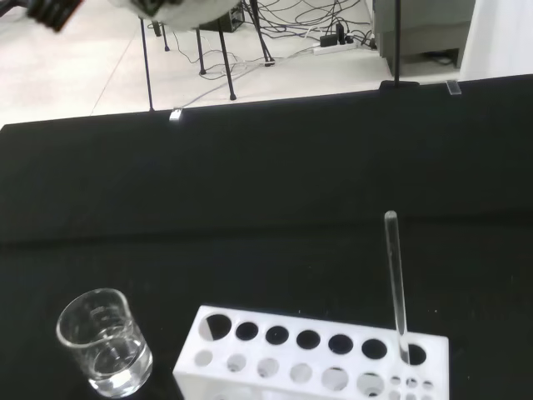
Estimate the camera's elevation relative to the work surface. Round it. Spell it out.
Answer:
Forty-eight centimetres.
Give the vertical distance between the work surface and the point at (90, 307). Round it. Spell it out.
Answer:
Eight centimetres.
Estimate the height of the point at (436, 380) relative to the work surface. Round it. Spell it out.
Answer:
Nine centimetres.
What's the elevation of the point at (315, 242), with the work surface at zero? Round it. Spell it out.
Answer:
Zero centimetres.
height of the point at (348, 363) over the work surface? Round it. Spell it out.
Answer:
Nine centimetres.
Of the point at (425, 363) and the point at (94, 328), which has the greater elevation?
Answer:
The point at (425, 363).
